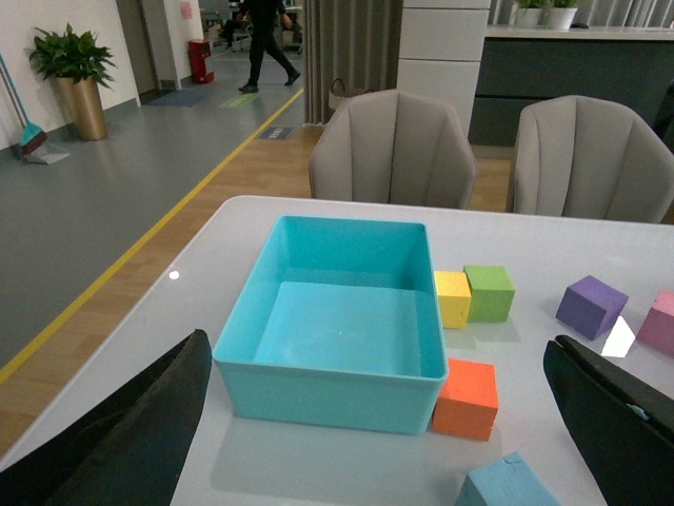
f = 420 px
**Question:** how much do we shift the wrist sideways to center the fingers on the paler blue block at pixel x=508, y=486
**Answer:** 13.9 cm right

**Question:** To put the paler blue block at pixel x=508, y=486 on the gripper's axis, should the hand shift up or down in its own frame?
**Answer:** down

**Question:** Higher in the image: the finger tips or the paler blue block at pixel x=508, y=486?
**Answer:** the finger tips

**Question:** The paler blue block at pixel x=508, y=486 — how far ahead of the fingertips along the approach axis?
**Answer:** 13.5 cm

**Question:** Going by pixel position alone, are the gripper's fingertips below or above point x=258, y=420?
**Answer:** above

